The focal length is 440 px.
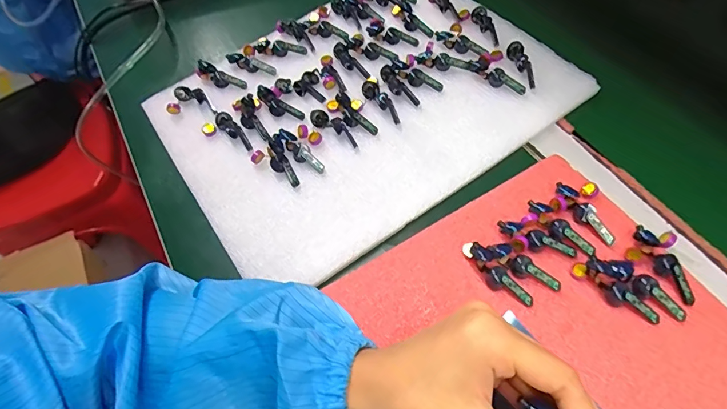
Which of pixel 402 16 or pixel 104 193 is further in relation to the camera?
pixel 104 193

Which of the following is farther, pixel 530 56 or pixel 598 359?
pixel 530 56

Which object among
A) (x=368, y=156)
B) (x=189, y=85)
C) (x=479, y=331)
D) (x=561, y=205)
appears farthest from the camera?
(x=189, y=85)

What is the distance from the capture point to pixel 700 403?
260mm

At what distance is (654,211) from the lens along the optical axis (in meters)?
0.333

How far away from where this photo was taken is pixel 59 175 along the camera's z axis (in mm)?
923

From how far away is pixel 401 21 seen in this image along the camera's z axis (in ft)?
1.493

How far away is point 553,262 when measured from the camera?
31.1 centimetres

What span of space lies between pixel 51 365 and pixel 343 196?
0.219 meters

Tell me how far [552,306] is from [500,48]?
0.247m

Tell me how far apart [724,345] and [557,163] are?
0.160m

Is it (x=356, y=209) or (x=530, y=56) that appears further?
(x=530, y=56)

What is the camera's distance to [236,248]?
1.134ft

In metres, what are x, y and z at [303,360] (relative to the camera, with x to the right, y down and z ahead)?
(-0.030, 0.078, 0.222)

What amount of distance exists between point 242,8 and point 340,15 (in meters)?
0.152

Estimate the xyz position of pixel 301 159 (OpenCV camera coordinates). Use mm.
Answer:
(-53, -39, 377)

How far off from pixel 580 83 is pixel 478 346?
0.963ft

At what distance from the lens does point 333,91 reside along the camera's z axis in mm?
417

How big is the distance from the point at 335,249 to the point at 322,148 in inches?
3.89

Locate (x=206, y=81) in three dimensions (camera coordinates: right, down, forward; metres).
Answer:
(-0.157, -0.123, 0.442)

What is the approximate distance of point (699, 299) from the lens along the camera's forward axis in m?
0.289

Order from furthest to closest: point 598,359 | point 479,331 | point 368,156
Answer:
point 368,156 → point 598,359 → point 479,331

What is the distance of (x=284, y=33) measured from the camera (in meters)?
0.469
